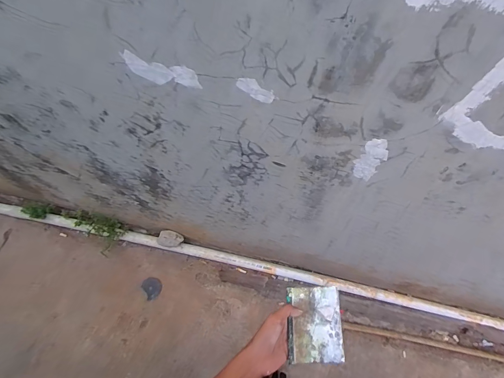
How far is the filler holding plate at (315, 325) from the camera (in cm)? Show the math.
Edges: (315, 286), (315, 363)
Actual size ≈ 12.9 cm
Size in pixels = 363 - 286 = 77 px
Focal length ≈ 320 px
Distance = focal length × actual size / size in pixels = 320 × 12.9 / 77 = 53.6 cm
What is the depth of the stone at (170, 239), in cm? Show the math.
Edges: (158, 236), (182, 242)
Actual size ≈ 11.1 cm
Size in pixels = √((182 - 158)² + (242 - 236)²) = 25 px
Distance = focal length × actual size / size in pixels = 320 × 11.1 / 25 = 142.1 cm
